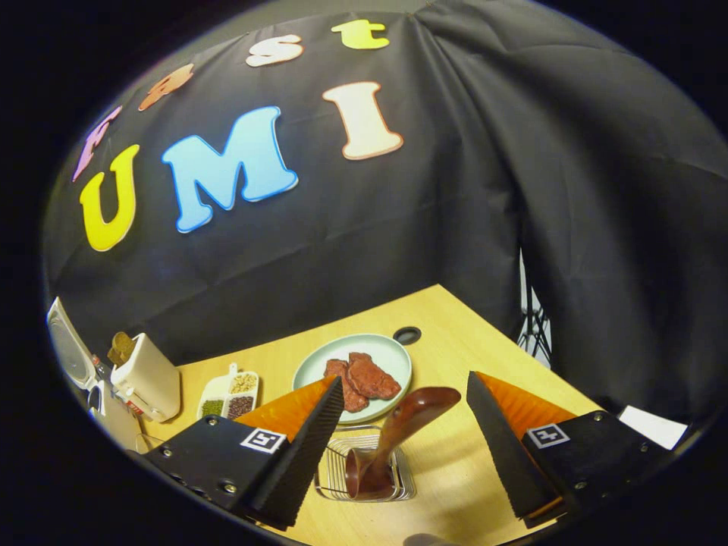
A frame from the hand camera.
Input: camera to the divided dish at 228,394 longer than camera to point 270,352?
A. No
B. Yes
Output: A.
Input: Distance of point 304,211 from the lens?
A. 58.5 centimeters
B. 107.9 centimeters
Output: A.
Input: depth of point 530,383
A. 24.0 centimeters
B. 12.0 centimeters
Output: A.
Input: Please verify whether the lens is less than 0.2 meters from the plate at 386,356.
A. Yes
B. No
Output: B.
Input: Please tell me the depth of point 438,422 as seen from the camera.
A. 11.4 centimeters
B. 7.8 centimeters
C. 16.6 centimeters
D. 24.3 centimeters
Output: D.
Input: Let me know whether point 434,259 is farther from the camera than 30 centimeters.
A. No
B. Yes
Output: B.
